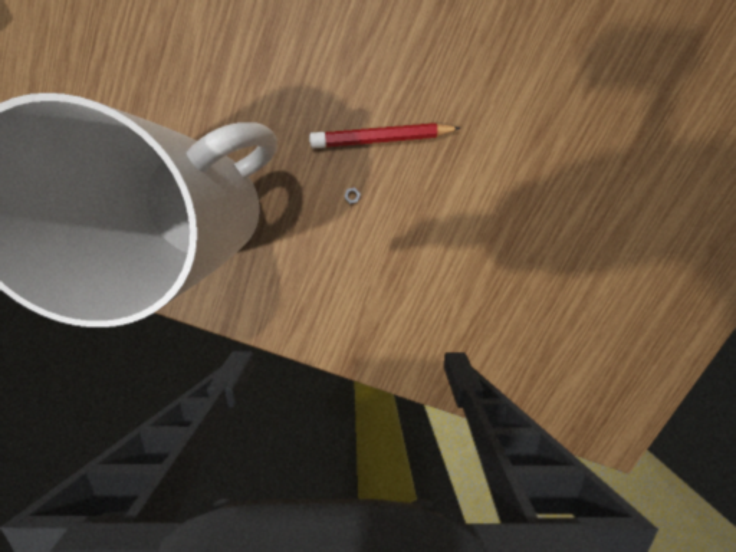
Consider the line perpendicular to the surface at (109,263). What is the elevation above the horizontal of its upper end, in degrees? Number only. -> 2
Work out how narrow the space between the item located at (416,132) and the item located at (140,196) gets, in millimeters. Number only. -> 30
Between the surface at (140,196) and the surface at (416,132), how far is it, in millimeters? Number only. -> 186
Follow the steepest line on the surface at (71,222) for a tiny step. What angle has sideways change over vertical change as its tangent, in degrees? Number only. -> 2
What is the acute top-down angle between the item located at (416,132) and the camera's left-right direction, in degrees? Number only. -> 5
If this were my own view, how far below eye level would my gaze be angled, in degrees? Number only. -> 75
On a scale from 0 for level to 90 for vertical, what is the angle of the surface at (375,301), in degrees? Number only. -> 0
